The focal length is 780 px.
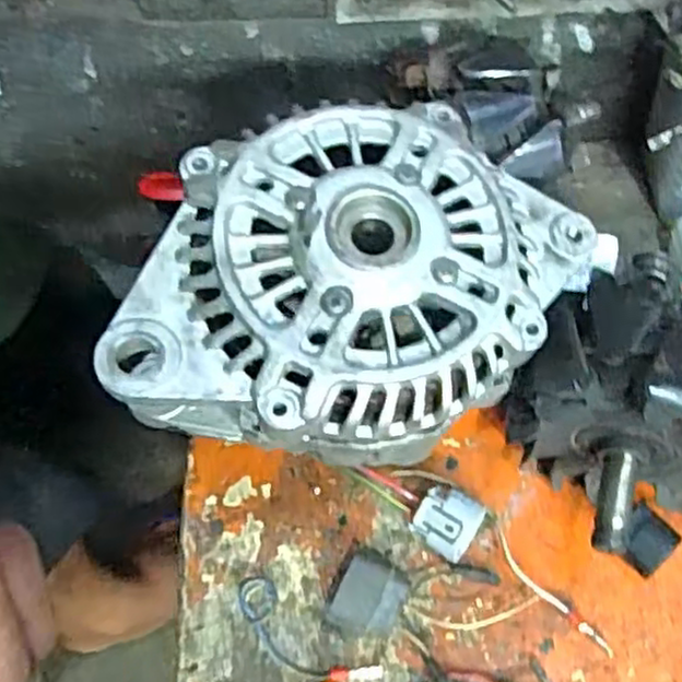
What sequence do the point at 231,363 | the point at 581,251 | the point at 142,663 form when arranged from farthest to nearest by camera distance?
the point at 142,663 > the point at 581,251 > the point at 231,363

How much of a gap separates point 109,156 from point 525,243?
0.286 m

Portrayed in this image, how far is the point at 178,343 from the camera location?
29.0 centimetres

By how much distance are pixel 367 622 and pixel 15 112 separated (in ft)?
1.109

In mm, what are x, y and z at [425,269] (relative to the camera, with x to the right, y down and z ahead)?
(32, -26, 284)

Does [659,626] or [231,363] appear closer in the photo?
[231,363]

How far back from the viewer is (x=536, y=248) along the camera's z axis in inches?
12.13

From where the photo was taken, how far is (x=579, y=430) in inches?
12.36

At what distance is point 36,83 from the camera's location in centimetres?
46.1

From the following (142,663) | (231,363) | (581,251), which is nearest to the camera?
(231,363)

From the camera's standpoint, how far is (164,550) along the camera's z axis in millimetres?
812

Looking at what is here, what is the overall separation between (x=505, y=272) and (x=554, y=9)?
8.74 inches

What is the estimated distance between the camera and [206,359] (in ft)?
0.945

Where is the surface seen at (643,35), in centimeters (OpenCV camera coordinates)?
(17.3, -17.6, 41.8)

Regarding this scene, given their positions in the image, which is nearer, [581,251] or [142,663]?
[581,251]

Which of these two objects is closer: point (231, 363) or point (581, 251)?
point (231, 363)

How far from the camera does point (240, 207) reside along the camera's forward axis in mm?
291

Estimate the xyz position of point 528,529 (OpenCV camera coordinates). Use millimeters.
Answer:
(88, 88, 355)

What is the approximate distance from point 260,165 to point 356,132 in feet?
0.134

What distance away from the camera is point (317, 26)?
1.430 feet

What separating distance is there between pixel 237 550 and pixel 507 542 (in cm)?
12.3

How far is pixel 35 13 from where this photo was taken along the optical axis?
1.477ft

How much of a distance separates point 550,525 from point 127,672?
60.1 centimetres
